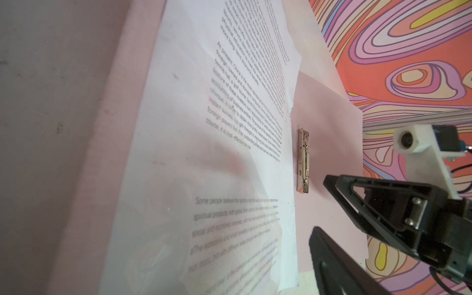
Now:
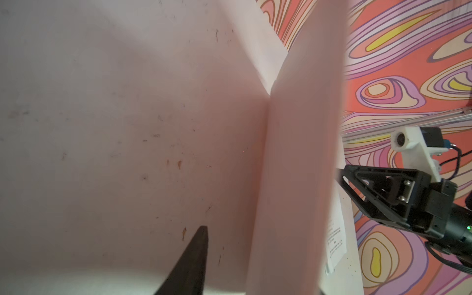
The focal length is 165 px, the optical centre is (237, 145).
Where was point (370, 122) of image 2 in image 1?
[395, 112]
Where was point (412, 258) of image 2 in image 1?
hidden
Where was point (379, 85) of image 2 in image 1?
[415, 71]
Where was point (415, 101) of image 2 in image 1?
[453, 92]
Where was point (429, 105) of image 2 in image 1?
[467, 97]
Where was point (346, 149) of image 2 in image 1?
[364, 140]
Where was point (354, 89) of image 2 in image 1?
[385, 74]
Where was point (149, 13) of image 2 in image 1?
out of view
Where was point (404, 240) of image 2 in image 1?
hidden
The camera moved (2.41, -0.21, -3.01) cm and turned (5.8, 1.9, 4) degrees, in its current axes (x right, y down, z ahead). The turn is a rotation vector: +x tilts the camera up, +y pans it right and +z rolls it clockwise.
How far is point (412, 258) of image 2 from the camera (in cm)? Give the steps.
Match in image 1: hidden, so can't triangulate
Depth ~ 58.2 cm
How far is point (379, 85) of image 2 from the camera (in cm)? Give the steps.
Match in image 1: (415, 71)
Lens distortion: small, but non-square pixels can throw off triangulation
Depth ~ 59.9 cm
